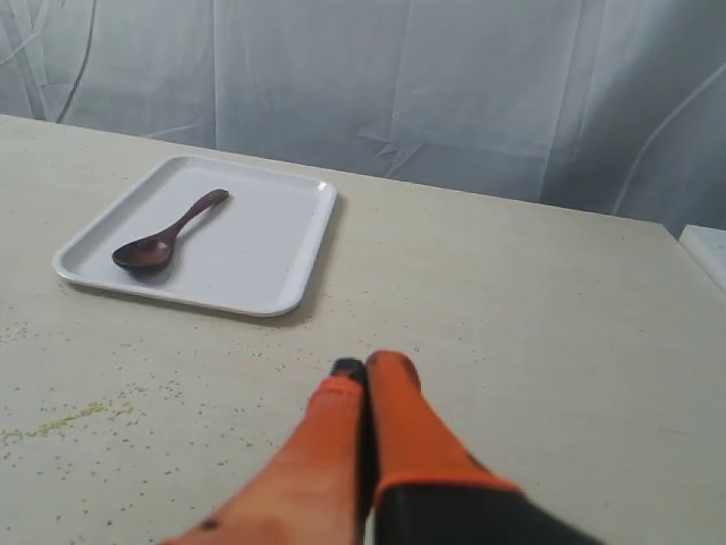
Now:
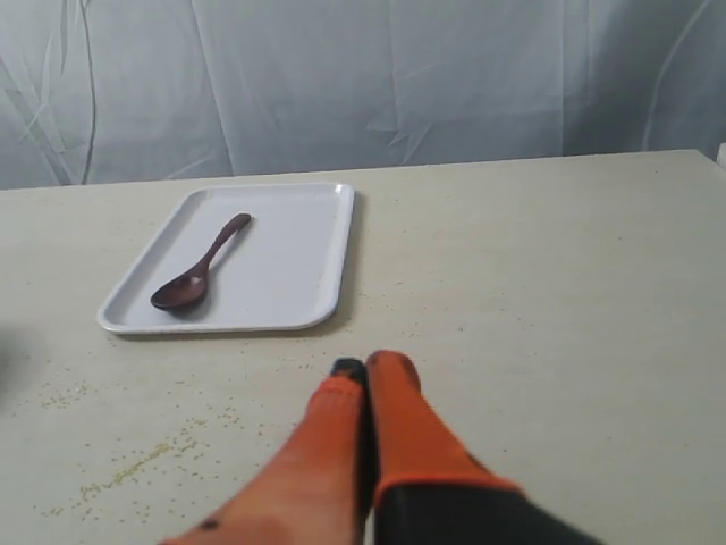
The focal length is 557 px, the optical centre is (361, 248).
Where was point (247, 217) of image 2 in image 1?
[225, 194]
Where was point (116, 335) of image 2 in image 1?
[68, 283]
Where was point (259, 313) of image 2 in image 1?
[220, 292]
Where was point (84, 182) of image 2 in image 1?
[59, 121]
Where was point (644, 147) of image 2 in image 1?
[615, 211]
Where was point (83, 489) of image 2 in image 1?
[5, 433]
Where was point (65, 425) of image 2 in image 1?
out of view
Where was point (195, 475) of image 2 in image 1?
[126, 441]
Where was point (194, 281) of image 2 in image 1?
[160, 246]
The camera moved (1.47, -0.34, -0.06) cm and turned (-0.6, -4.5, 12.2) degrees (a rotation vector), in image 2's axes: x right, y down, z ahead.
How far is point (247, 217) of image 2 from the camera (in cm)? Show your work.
In image 1: (225, 194)
Lens distortion: small
With the camera's turn undone = (225, 194) rotated by (0.6, 4.5, -12.2) degrees = (261, 214)
Disparity in x = 261 - 247 = 14 px
Pixels from centre = 261 - 361 = -100 px
Depth = (focal length · move right - pixels from centre · move ahead) / disparity = (557 · 1.47 - (-100) · (-0.06)) / 14 = (818.79 - 6) / 14 = 812.79 / 14 = 58.1 cm
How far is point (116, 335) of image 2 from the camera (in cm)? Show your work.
In image 1: (68, 283)
Lens distortion: small
With the camera's turn undone = (68, 283) rotated by (0.6, 4.5, -12.2) degrees = (134, 330)
Disparity in x = 134 - 116 = 18 px
Pixels from centre = 134 - 361 = -227 px
Depth = (focal length · move right - pixels from centre · move ahead) / disparity = (557 · 1.47 - (-227) · (-0.06)) / 18 = (818.79 - 13.62) / 18 = 805.17 / 18 = 44.7 cm
